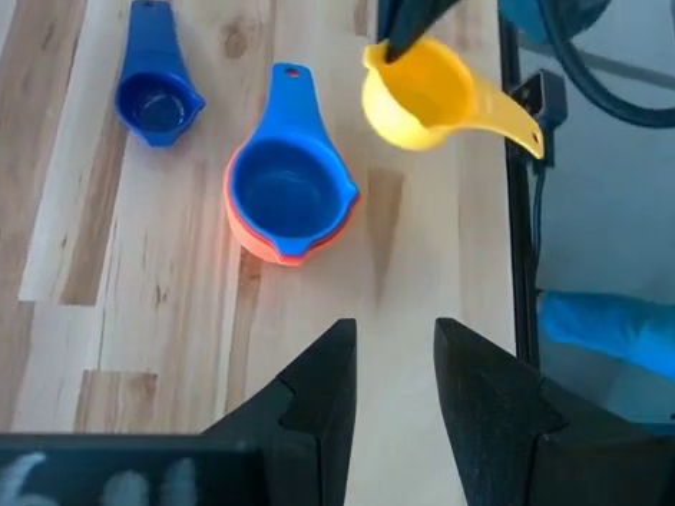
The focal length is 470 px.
- the yellow measuring cup near (427,98) horizontal offset from tool tip: 33 millimeters to the right
- fingers to the blue cup near (159,101) forward along the tool axis: 260 millimeters
- TCP correction for the handle near (500,115): 82 millimeters to the right, then 41 millimeters up
- the blue cup near (159,101) left or right of hand: left
- Vertical direction from the tool axis to the yellow measuring cup near (427,98) in wrist view: up
